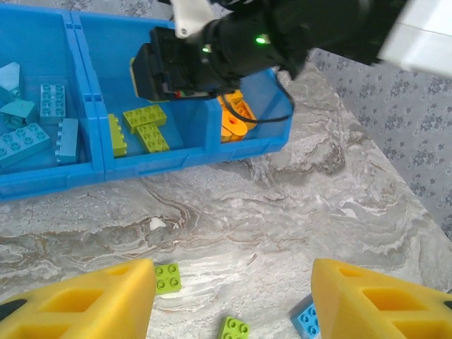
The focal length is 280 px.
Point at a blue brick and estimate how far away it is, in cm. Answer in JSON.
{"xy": [22, 143], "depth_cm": 35.5}
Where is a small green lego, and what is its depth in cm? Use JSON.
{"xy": [168, 278], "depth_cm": 33.5}
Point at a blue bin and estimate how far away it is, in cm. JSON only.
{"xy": [38, 40], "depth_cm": 39.3}
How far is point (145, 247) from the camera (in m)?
0.363
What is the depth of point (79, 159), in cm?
38.1
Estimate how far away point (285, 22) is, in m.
0.188
